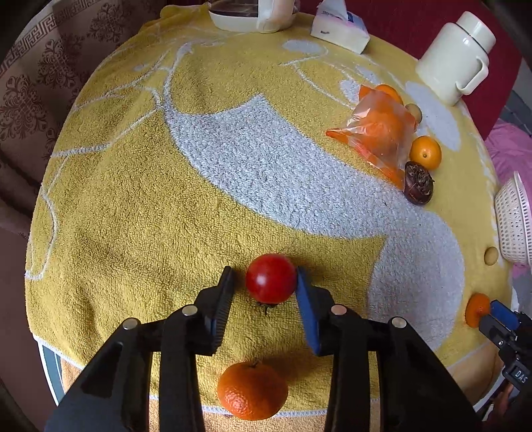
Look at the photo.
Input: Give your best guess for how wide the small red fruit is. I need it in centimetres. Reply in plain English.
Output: The small red fruit is approximately 2.8 cm in width.
